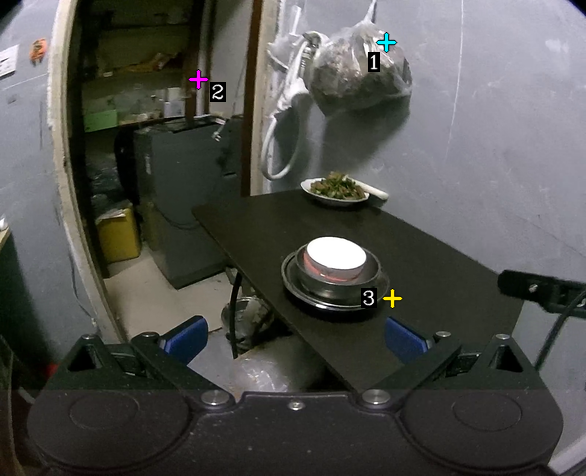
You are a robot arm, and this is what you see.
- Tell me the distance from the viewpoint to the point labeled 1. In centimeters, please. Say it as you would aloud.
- forty-nine centimetres
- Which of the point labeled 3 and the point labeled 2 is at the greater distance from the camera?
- the point labeled 2
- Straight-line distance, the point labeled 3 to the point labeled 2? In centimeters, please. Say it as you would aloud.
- one hundred ninety-three centimetres
